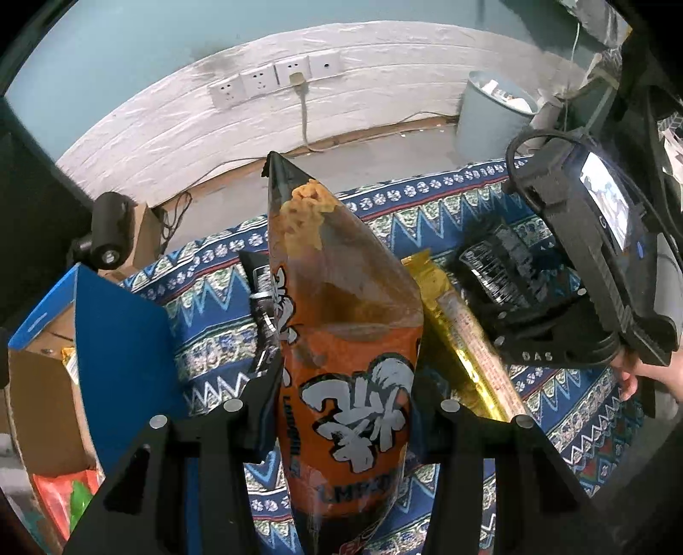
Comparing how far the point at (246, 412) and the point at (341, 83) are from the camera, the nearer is the point at (246, 412).
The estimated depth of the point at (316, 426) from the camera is 74 mm.
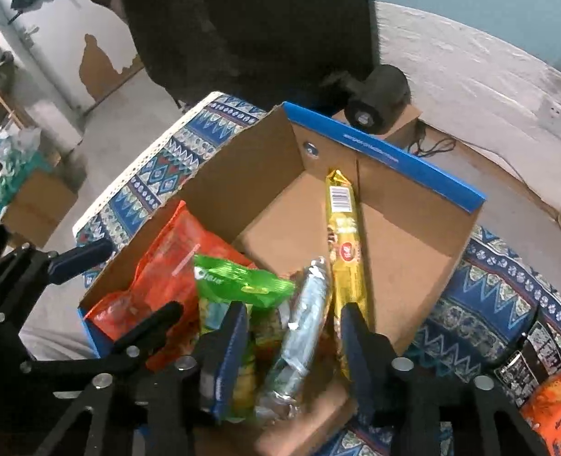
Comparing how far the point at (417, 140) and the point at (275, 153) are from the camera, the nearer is the point at (275, 153).
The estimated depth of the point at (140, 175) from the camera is 460 mm.
